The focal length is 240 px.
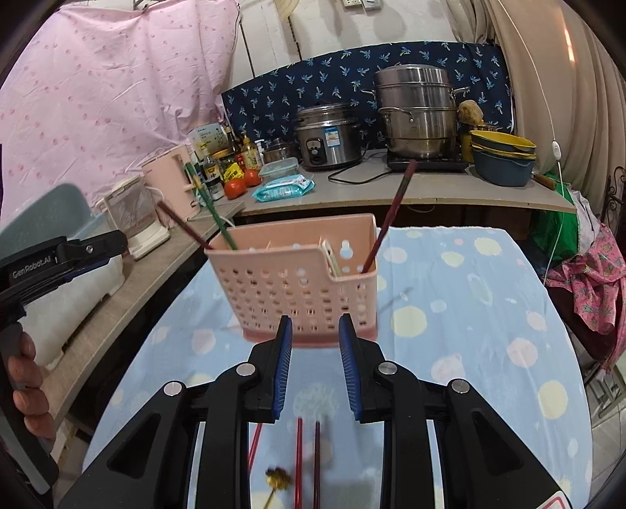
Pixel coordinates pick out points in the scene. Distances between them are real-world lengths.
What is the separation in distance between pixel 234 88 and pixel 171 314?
3.934 feet

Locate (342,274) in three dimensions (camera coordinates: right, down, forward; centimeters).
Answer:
(3.5, 1.4, 30.0)

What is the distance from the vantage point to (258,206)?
72.8 centimetres

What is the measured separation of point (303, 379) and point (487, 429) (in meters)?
0.244

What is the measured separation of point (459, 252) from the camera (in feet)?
1.271

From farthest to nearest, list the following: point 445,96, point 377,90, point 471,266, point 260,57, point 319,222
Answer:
point 260,57 → point 377,90 → point 445,96 → point 471,266 → point 319,222

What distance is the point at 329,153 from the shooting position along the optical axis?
0.834 metres

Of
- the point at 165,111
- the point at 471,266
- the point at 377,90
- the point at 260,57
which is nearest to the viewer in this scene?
the point at 471,266

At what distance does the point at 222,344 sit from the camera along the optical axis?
321 mm

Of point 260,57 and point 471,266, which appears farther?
point 260,57

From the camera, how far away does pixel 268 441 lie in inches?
7.97

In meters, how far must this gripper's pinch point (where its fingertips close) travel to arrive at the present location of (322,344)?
0.178

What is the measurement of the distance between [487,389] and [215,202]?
998mm

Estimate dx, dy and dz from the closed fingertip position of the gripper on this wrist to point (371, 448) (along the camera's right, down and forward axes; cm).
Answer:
(5.4, 14.2, 5.0)

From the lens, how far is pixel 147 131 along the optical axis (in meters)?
0.673

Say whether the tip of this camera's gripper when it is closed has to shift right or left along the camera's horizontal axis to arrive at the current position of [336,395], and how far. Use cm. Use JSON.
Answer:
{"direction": "right", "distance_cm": 2.3}

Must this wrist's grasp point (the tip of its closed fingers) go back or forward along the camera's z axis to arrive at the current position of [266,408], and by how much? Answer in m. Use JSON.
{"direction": "back", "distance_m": 0.068}

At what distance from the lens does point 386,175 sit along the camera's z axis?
28.73 inches

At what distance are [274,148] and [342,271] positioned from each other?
95.6 centimetres

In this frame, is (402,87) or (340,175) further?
(340,175)

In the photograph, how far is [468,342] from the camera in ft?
0.804

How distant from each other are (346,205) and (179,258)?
437 millimetres

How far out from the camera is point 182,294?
44.1 centimetres

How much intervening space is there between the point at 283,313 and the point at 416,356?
6.50 inches

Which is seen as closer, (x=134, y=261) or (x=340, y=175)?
(x=134, y=261)

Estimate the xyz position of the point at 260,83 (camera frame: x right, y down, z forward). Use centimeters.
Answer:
(-27.3, -90.7, 95.4)

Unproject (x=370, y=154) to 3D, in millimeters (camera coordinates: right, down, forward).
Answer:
(262, -507, 1032)
